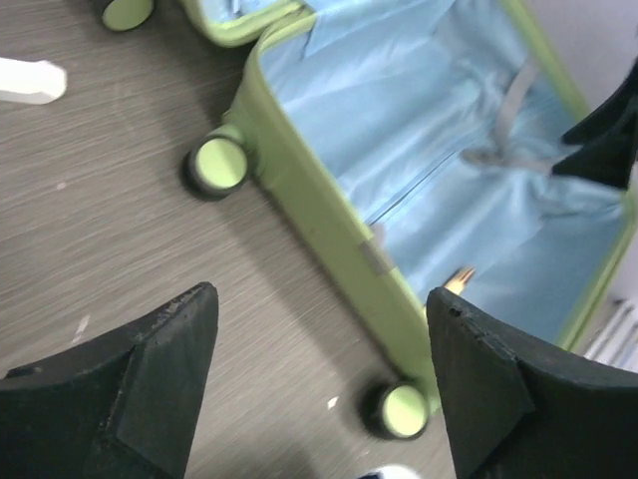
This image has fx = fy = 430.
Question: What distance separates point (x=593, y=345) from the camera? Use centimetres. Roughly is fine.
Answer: 65 cm

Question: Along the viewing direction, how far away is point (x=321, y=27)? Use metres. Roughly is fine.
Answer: 0.41 m

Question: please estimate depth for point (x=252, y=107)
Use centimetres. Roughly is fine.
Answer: 37 cm

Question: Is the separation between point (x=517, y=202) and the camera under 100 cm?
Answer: yep

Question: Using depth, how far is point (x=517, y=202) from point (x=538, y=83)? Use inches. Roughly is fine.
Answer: 6 in

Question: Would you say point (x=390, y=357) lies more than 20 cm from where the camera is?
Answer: yep

